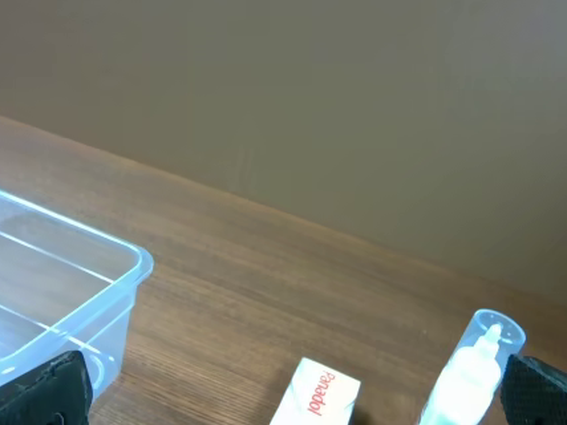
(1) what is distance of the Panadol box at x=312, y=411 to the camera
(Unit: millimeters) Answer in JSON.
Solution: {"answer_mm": 297}
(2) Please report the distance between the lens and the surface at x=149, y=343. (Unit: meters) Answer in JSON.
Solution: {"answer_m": 0.358}
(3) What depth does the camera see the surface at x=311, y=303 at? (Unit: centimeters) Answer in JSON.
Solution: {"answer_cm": 46.1}
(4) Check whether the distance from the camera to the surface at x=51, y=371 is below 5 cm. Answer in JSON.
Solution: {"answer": false}
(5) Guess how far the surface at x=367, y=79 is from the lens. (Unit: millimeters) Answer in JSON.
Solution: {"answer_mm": 547}
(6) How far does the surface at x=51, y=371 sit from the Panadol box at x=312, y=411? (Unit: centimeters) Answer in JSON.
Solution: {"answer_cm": 24.9}
